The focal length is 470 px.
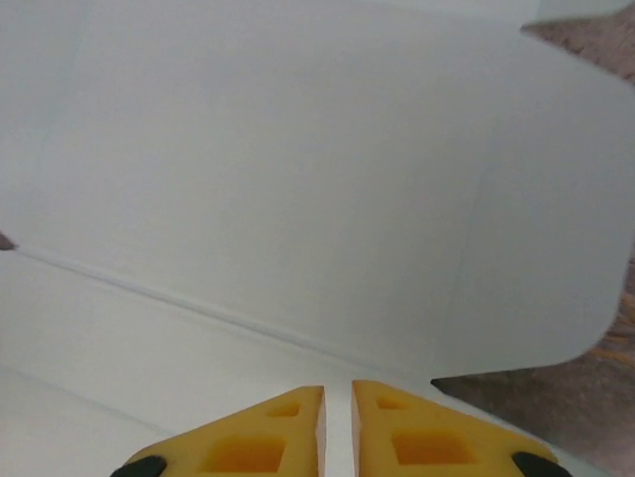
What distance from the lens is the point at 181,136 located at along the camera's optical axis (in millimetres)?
150

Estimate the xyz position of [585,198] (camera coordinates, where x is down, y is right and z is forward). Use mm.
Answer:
(-11, 72, 121)

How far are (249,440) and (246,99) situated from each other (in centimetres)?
10.5

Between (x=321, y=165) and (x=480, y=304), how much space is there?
2.38 inches

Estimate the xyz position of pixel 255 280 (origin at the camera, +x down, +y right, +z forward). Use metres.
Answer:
(0.013, -0.019, 0.142)

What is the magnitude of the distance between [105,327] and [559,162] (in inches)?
5.78

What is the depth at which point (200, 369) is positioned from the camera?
0.15 meters

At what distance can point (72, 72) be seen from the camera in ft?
0.53

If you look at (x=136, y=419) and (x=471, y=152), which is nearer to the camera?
(x=471, y=152)

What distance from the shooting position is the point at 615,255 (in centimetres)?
11.8

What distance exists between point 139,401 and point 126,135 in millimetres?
86

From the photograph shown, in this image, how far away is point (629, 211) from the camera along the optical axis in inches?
4.64

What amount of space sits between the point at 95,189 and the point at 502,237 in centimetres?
13.0

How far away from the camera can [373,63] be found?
0.447 ft

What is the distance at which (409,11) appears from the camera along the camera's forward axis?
0.440 ft

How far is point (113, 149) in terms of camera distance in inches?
6.16

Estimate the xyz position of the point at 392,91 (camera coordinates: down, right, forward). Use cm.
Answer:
(-4.3, 2.2, 13.4)

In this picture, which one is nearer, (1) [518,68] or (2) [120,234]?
(1) [518,68]

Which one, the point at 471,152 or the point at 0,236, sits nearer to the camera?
the point at 471,152

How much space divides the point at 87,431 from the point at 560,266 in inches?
6.06

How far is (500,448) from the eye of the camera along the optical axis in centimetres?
6.4
